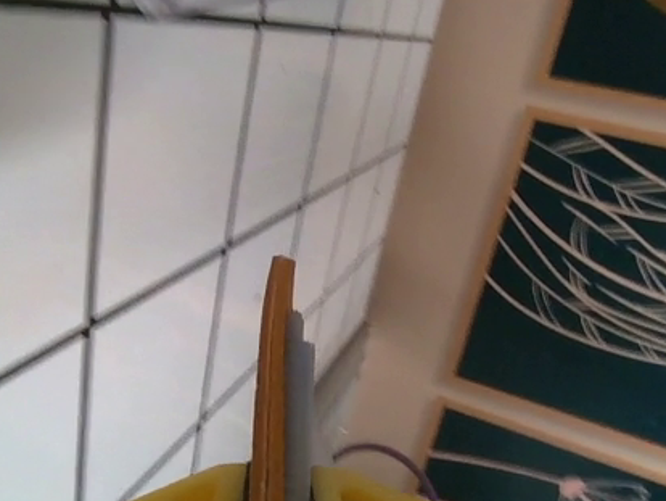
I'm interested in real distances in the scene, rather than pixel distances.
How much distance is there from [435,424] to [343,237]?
0.38 metres

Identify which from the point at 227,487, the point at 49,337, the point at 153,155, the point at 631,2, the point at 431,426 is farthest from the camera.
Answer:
the point at 431,426

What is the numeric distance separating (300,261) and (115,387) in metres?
0.20

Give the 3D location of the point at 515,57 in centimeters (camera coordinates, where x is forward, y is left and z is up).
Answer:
(65.9, -18.1, 19.3)

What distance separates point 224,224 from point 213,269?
0.02 m

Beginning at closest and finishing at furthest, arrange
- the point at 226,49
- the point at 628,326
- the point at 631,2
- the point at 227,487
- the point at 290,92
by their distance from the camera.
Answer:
the point at 227,487, the point at 226,49, the point at 290,92, the point at 631,2, the point at 628,326

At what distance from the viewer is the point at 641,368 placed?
71.2cm

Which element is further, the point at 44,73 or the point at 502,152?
the point at 502,152

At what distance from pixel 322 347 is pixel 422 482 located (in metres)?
0.36

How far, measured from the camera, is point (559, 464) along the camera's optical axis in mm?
766

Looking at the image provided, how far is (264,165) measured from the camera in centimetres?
31.2

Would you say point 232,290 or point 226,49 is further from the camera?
point 232,290

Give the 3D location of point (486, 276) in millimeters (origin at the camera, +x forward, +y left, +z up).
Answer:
(729, -169, -29)

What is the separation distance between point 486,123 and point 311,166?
13.97 inches

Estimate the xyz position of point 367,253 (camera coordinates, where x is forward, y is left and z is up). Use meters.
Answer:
(0.632, -0.033, -0.004)

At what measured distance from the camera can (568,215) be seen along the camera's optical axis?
2.262 ft

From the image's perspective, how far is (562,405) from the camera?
74.7 cm

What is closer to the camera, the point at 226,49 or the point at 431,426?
the point at 226,49

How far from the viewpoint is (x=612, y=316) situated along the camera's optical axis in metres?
0.71

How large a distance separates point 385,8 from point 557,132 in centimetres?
30.7

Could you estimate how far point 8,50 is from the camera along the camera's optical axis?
142 millimetres

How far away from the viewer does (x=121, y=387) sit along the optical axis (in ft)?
0.78

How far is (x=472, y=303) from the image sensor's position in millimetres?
741
